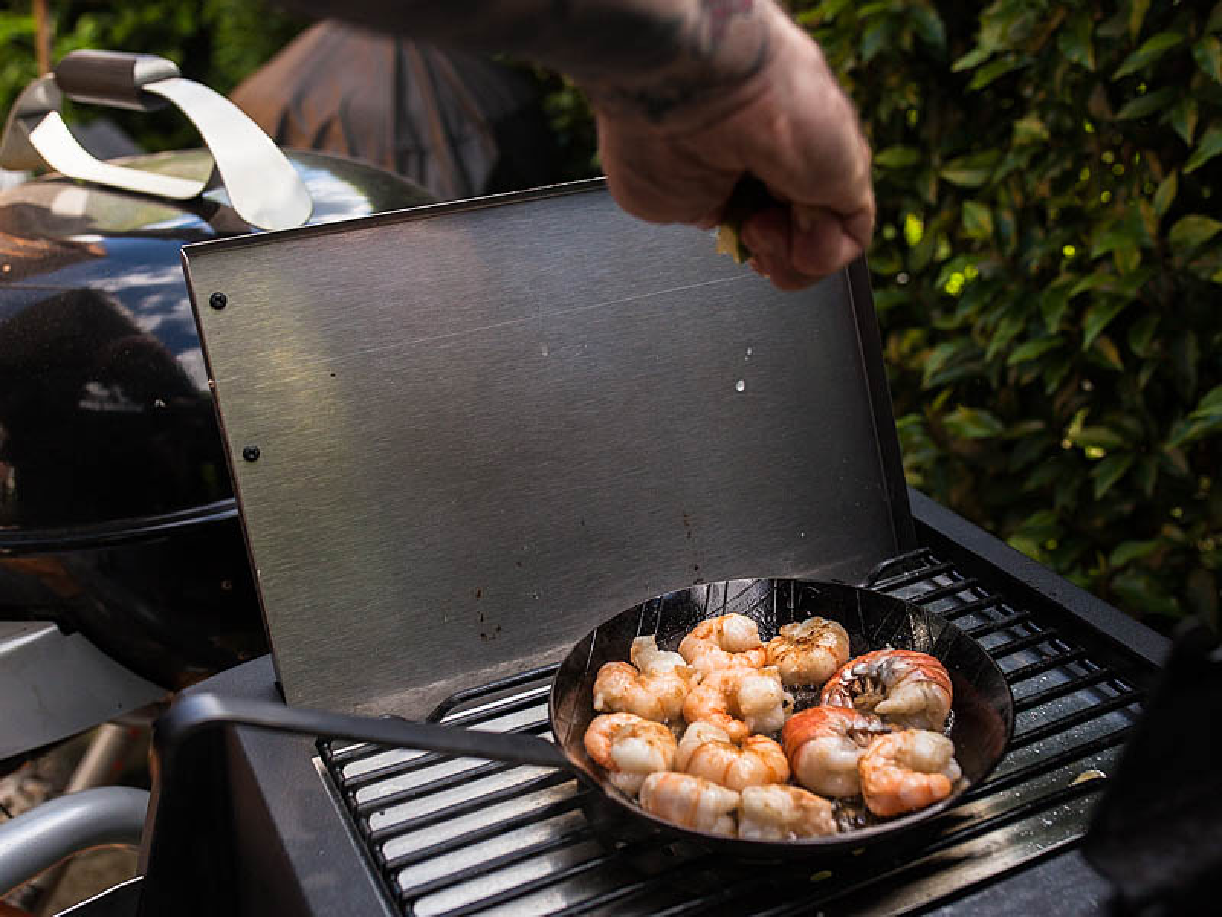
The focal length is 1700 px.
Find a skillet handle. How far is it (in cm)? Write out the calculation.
Pixel: (347, 728)
Edge pixels: (167, 712), (567, 758)
Size in the image = √((567 − 167)² + (758 − 712)²) = 403 px
Actual size ≈ 18.5 cm
Depth = focal length × actual size ÷ size in the image = 1700 × 18.5 ÷ 403 = 78.0 cm
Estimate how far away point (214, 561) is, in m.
1.099
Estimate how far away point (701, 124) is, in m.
0.732
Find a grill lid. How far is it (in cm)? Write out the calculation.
Pixel: (526, 433)
Edge pixels: (226, 445), (886, 414)
Size in the image = √((886 − 226)² + (445 − 414)²) = 661 px
Actual size ≈ 39.5 cm
Depth = focal length × actual size ÷ size in the image = 1700 × 39.5 ÷ 661 = 101.6 cm
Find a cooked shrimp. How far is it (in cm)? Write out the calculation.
Pixel: (894, 688)
Edge pixels: (830, 679), (950, 696)
Size in the image = √((950 − 830)² + (696 − 679)²) = 121 px
Actual size ≈ 6.3 cm
Depth = focal length × actual size ÷ size in the image = 1700 × 6.3 ÷ 121 = 88.5 cm
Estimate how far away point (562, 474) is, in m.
1.024
